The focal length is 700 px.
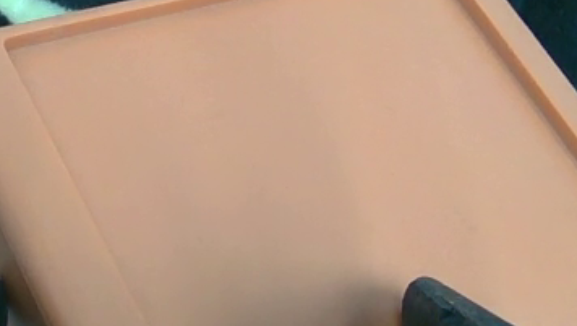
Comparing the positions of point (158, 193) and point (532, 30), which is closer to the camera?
point (158, 193)

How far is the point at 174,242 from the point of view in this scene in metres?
0.134

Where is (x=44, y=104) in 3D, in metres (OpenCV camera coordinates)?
(-0.049, -0.012, 0.136)

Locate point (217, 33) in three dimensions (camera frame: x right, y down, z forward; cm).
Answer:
(-1.7, -3.0, 16.4)

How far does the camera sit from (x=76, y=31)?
148mm

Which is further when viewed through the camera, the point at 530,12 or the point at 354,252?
the point at 530,12

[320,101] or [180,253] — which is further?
[320,101]

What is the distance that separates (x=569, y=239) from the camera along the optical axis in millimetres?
179

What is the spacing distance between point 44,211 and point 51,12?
117 mm

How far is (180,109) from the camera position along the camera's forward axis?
149mm

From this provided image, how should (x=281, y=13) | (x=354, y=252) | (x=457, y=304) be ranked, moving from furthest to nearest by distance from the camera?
1. (x=281, y=13)
2. (x=354, y=252)
3. (x=457, y=304)

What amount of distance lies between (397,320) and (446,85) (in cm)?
6.9

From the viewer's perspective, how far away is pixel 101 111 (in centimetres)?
14.1

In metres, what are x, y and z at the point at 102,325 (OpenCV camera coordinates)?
(-0.032, 0.028, 0.118)

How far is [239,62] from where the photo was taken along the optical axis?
162mm

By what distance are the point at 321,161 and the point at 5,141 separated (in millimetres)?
68

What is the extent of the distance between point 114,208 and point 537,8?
0.212 m

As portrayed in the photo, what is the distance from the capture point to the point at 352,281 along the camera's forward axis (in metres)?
0.146

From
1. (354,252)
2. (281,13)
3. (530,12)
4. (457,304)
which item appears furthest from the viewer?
(530,12)

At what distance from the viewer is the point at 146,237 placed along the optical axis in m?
0.132

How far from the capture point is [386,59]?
0.183m

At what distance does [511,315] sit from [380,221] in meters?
0.036
